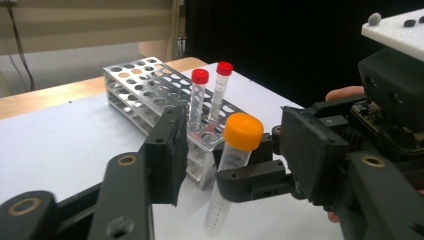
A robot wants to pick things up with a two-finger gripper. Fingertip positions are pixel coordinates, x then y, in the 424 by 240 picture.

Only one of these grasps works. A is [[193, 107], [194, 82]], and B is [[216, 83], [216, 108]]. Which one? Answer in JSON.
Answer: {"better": "A", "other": "slips"}

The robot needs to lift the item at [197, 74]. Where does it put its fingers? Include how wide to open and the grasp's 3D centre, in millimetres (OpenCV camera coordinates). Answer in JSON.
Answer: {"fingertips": [[181, 92], [214, 96]], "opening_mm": 41, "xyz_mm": [-18, -32, 274]}

